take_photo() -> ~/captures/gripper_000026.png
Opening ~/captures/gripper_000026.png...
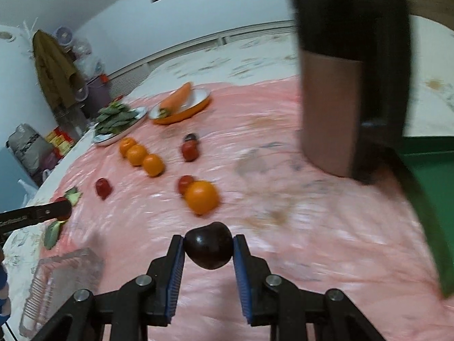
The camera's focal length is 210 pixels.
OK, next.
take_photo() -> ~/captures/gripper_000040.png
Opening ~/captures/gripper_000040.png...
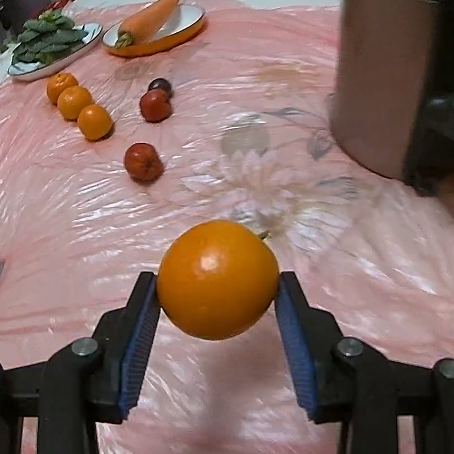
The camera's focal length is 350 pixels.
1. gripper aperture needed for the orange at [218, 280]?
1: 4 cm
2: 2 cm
1: 4 cm
